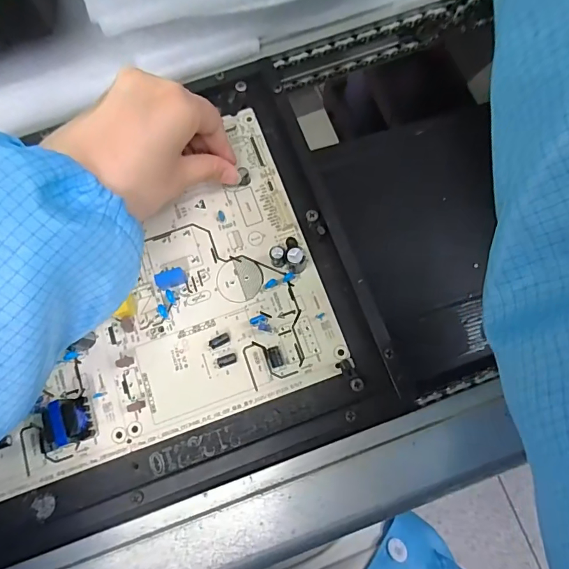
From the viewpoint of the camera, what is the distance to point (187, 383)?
25.9 centimetres

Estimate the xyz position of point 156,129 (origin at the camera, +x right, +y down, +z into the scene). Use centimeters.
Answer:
(-6.1, -7.4, 19.9)

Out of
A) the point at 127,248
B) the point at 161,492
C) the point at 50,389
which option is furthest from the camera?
the point at 50,389

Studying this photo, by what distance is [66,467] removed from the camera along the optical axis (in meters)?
0.248

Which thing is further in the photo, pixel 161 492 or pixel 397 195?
pixel 397 195

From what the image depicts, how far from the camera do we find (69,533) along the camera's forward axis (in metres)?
0.239

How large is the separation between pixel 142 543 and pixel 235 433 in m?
0.074

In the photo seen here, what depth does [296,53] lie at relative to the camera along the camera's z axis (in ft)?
1.041

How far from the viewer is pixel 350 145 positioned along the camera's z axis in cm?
40.8

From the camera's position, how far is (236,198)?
0.288 meters

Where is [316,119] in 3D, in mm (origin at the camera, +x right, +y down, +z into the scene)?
(31, -162, 412)

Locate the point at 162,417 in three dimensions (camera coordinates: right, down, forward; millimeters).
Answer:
(-75, 81, 255)

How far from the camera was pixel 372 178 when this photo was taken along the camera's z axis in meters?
0.394

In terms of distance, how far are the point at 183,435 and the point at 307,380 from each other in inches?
3.22

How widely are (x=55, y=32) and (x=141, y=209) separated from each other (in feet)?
0.582

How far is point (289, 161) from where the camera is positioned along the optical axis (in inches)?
11.43

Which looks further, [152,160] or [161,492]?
[161,492]

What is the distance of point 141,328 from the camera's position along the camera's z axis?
26.8cm

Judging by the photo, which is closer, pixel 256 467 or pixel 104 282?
pixel 104 282

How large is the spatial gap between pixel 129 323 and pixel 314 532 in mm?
164

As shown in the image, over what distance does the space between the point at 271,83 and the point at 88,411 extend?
0.819 ft

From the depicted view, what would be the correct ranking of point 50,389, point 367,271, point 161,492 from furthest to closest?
1. point 367,271
2. point 50,389
3. point 161,492

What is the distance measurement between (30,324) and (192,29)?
21.4 cm
